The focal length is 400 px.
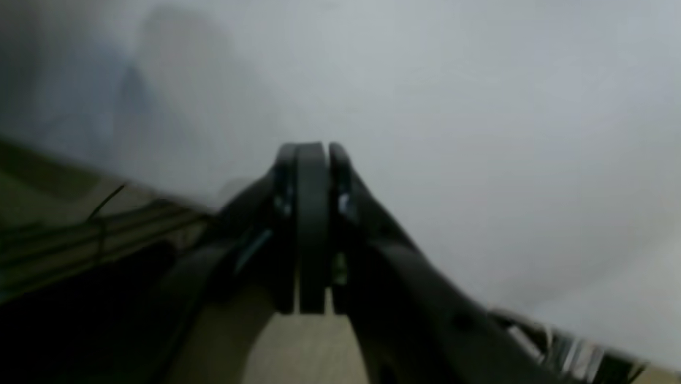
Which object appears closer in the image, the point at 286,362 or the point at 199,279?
the point at 199,279

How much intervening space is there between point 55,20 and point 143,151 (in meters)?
0.10

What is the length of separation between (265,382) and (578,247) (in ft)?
3.39

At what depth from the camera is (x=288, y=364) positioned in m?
1.04

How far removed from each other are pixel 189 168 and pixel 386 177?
4.58 inches

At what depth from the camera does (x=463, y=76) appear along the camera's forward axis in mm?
203

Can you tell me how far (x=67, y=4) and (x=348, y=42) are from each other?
0.591ft

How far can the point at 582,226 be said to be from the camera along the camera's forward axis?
0.20 metres

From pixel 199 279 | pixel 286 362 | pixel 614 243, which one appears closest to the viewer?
pixel 199 279

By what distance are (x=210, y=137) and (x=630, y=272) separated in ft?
0.75

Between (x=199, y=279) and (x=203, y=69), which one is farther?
(x=203, y=69)

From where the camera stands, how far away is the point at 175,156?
9.17 inches

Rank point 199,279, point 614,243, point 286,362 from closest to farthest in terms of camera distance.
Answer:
point 199,279, point 614,243, point 286,362

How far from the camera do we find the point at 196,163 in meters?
0.23

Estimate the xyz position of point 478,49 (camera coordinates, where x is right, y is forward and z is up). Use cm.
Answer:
(6.7, 20.1, 7.0)

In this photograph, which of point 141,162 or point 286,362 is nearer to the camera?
point 141,162

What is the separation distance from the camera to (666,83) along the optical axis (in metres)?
0.19

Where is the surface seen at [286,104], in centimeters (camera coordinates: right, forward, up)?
(-3.0, 21.9, 4.9)

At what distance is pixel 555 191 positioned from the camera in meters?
0.20

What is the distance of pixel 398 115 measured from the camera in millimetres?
210

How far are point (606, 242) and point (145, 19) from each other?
0.28m

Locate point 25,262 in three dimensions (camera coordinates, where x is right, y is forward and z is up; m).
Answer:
(-0.341, 0.401, -0.077)

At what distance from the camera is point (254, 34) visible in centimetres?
21.8
